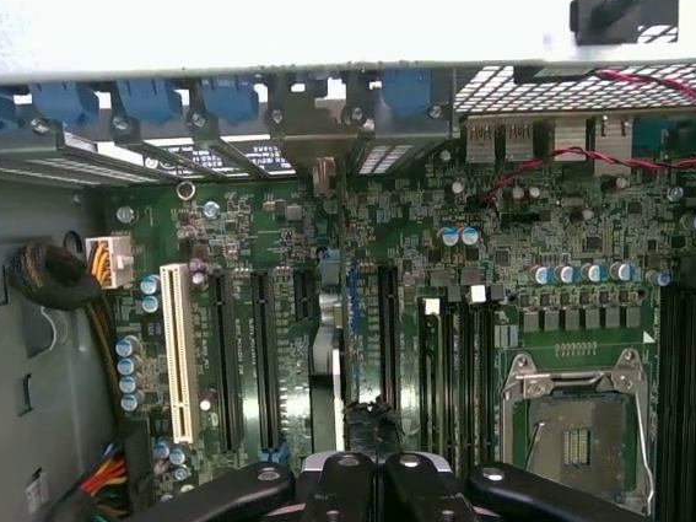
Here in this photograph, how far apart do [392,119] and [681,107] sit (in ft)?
0.497

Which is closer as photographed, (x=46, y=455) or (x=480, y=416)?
(x=46, y=455)

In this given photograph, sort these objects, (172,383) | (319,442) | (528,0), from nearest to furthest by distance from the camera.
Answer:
(528,0), (319,442), (172,383)

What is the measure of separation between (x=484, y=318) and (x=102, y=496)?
0.632ft

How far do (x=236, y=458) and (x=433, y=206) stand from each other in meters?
0.162

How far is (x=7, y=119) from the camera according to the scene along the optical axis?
0.383ft

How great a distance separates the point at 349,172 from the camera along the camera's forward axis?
23.2 centimetres

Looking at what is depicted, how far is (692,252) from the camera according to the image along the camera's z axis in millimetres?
244

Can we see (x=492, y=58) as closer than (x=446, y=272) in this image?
Yes

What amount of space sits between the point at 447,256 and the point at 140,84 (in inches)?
6.53

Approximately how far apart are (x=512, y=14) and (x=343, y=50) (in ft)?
0.100

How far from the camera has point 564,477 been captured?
0.248m

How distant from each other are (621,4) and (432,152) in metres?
0.152

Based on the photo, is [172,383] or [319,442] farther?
[172,383]

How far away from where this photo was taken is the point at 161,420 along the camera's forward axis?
0.238 meters

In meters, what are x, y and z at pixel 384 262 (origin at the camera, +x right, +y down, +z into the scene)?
(0.018, 0.001, 0.239)

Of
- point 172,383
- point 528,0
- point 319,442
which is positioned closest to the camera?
point 528,0

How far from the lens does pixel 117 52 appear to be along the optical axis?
0.275 feet

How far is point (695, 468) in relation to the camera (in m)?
0.250

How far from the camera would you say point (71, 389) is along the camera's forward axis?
0.689ft

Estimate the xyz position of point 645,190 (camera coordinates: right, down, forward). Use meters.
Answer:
(0.148, -0.035, 0.241)

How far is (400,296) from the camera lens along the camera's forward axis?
0.240 metres

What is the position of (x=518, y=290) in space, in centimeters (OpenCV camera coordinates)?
(8.5, 1.5, 24.2)
